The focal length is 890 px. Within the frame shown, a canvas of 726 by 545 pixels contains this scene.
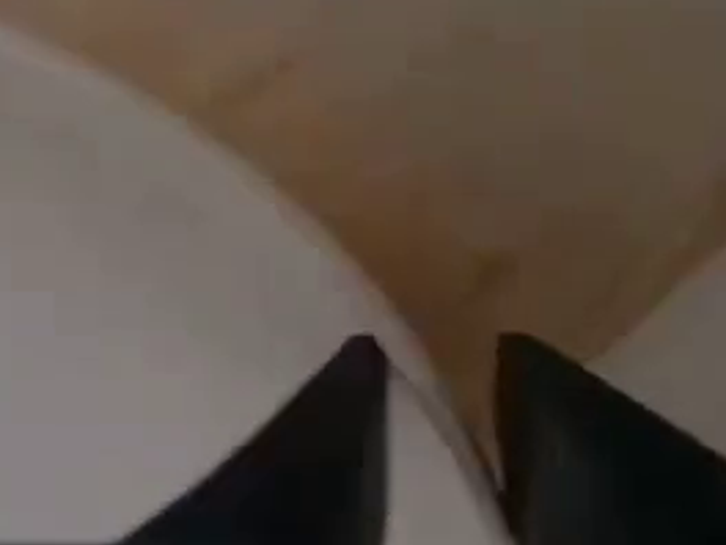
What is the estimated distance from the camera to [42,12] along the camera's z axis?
4.09 inches

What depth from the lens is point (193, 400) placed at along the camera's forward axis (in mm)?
114

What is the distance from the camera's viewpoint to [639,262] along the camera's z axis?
0.11m

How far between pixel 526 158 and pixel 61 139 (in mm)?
55

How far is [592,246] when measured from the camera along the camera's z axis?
11.1 centimetres

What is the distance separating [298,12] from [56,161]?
3.3 cm

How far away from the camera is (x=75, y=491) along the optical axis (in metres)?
0.12

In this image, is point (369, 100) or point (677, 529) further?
point (369, 100)

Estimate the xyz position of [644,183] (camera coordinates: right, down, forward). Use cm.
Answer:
(3.4, -1.1, 10.7)

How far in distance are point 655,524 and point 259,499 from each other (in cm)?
2.8

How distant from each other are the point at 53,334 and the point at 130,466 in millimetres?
21

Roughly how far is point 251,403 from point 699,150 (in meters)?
0.06

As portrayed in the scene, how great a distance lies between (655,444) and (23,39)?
0.08m

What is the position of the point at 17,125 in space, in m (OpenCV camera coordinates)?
(-0.039, -0.017, 0.101)

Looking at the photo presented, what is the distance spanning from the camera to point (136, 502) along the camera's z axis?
122 millimetres

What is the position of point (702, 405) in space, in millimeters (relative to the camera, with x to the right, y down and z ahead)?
(45, 17, 118)

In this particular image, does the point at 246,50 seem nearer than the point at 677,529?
No

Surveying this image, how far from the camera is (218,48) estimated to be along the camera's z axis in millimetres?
105

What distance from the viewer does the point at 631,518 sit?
64 mm

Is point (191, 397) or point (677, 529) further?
point (191, 397)

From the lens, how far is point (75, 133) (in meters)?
0.10
